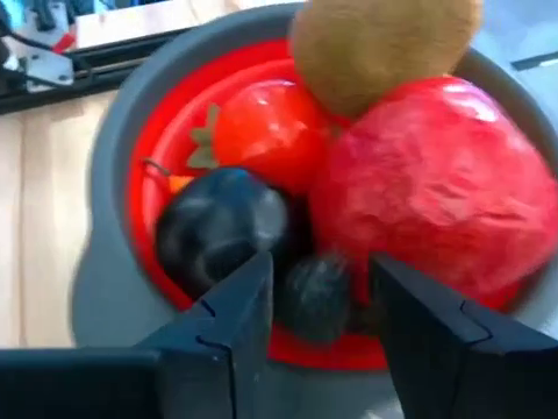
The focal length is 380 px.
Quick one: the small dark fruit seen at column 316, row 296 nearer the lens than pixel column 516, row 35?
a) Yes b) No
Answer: a
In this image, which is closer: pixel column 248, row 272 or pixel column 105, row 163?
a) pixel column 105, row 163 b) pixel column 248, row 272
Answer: b
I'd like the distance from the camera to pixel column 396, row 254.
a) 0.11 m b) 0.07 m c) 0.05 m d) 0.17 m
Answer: a
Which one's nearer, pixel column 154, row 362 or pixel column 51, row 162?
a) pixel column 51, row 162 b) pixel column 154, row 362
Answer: b
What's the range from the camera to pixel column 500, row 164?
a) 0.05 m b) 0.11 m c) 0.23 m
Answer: b
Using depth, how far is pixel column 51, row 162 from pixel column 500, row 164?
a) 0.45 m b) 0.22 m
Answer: a
